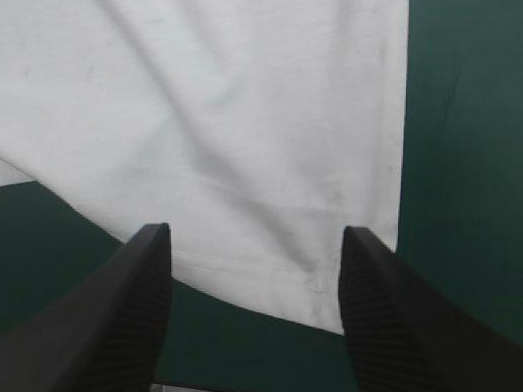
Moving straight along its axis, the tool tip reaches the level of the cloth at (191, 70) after 4.5 in.
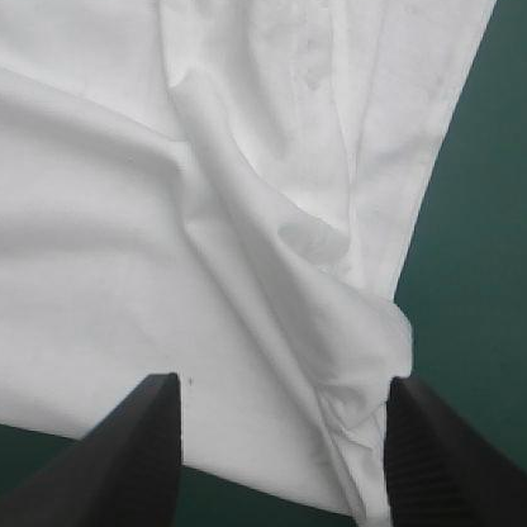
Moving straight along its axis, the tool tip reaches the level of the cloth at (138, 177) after 7.0 in.
